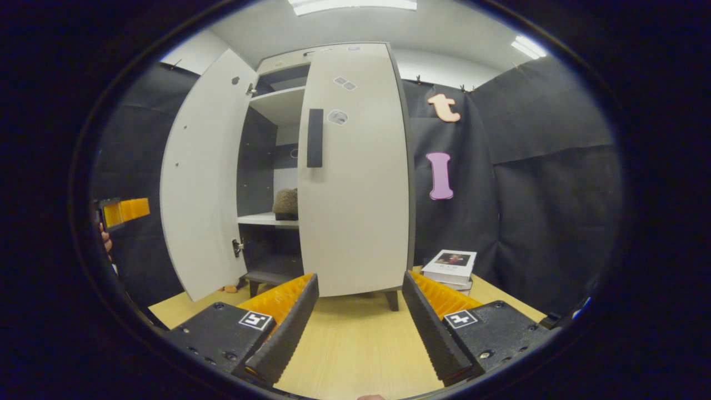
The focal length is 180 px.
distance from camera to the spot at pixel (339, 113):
357 mm
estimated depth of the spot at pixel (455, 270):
499 mm
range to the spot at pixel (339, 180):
364 mm
